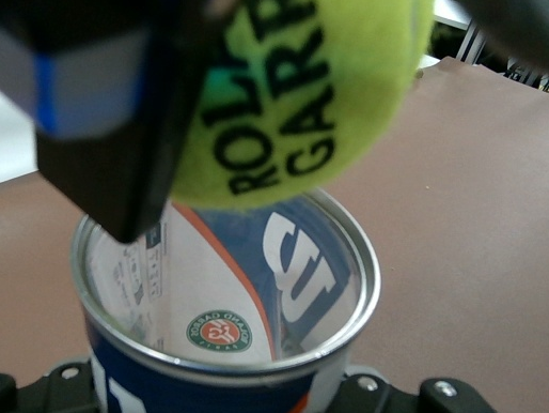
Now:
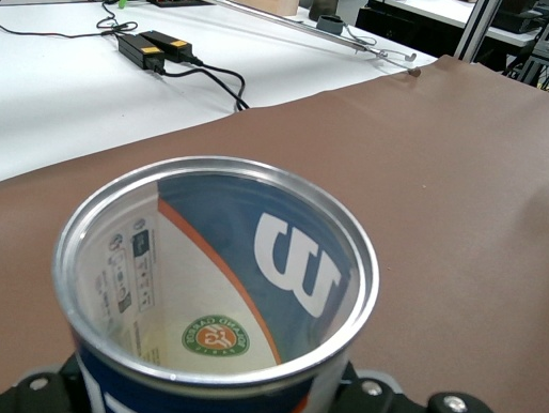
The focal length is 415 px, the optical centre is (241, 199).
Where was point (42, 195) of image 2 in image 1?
[48, 194]
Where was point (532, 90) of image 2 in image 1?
[534, 91]
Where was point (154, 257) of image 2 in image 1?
[165, 249]
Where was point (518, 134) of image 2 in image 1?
[521, 135]
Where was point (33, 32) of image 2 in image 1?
hidden
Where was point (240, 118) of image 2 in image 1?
hidden
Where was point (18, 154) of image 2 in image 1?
[24, 154]
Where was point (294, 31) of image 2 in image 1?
hidden
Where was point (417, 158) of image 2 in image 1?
[420, 159]
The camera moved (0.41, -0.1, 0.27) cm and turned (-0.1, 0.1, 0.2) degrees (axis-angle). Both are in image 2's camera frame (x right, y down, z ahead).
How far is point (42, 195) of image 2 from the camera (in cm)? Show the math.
Same point in image 1: (48, 194)
Lens distortion: small
Corrected for the turn = (48, 194) rotated by (0.1, -0.1, -0.2) degrees = (47, 194)
Disparity in x = 47 - 42 = 5 px, too small to triangulate
Depth by eye ~ 41.3 cm
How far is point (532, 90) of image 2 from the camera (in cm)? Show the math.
Same point in image 1: (534, 91)
Lens distortion: small
Corrected for the turn = (534, 91) rotated by (0.1, -0.1, -0.2) degrees = (533, 89)
Disparity in x = 533 - 532 = 1 px, too small to triangulate
Depth by eye ~ 89.7 cm
